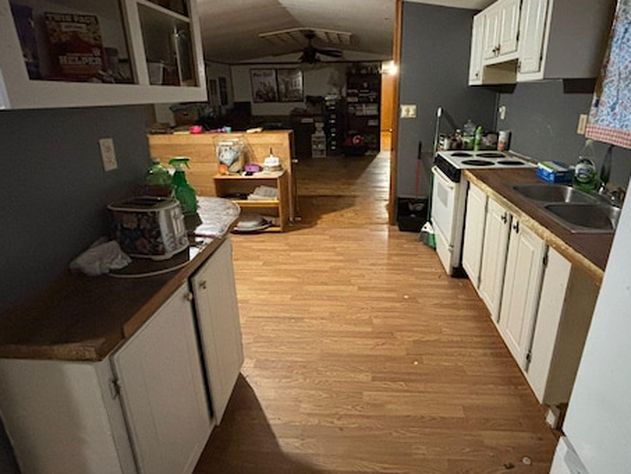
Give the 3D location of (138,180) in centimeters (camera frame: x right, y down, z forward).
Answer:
(-74, -25, 153)

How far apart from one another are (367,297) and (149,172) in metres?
1.60

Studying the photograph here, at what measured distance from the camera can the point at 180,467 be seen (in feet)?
4.13

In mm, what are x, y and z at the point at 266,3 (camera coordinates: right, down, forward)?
(-533, -2611, 3792)

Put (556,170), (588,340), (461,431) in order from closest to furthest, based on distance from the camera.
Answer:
1. (588,340)
2. (461,431)
3. (556,170)

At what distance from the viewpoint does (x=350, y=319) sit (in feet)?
7.48

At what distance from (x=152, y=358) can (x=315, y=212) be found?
3.20 m

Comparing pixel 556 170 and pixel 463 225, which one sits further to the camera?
pixel 463 225

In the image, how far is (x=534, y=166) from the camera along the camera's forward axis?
7.70ft

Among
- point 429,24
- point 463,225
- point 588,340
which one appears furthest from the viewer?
point 429,24

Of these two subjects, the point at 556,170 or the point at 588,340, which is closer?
the point at 588,340

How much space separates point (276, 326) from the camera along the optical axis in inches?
88.6

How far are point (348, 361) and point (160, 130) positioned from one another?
324cm

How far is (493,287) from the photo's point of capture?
199 cm

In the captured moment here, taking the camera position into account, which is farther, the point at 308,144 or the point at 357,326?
the point at 308,144

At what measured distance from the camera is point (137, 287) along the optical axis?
108 centimetres

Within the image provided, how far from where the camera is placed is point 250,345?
2111 millimetres

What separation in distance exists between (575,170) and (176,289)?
205cm

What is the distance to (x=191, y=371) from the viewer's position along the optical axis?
130 cm

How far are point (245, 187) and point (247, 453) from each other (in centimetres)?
271

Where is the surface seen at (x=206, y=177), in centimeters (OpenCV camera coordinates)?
(-109, -62, 365)

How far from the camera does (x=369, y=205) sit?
170 inches

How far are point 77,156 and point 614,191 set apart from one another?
230 centimetres
